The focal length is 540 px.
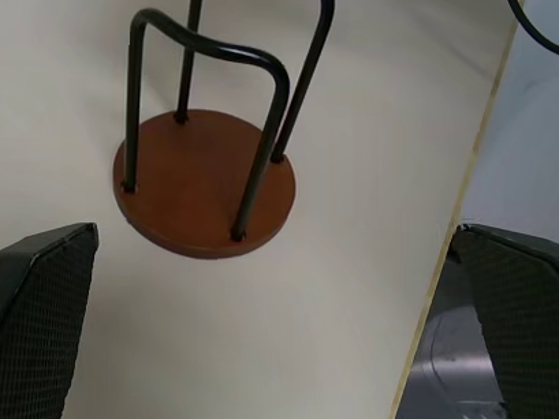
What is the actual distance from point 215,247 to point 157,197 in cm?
4.2

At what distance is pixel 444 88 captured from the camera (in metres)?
0.418

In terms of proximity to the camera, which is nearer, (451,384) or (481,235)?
(481,235)

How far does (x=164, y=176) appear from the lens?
29.1 cm

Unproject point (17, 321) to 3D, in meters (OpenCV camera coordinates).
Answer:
(-0.033, 0.014, 0.065)

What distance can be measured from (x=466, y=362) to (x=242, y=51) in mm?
371

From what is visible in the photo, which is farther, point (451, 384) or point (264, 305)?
point (451, 384)

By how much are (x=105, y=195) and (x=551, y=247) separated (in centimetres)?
23.9

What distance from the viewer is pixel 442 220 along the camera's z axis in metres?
0.338

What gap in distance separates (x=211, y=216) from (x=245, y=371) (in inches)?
3.24

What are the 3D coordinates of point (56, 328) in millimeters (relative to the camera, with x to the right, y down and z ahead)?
(-34, 18, 79)

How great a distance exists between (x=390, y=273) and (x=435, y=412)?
286 millimetres

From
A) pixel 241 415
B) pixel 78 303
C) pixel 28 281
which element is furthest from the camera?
pixel 241 415

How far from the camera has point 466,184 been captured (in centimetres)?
36.3

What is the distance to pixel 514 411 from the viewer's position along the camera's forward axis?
8.9 cm

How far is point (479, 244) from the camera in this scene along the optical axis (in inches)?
3.99

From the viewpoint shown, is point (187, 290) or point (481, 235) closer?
point (481, 235)

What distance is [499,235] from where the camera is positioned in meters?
0.096

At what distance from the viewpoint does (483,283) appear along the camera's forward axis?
0.100 m

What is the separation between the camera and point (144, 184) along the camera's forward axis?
0.284 meters

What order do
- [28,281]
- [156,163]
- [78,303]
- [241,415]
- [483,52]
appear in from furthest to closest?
[483,52], [156,163], [241,415], [78,303], [28,281]

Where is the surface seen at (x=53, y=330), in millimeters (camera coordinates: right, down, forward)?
(-34, 18, 78)
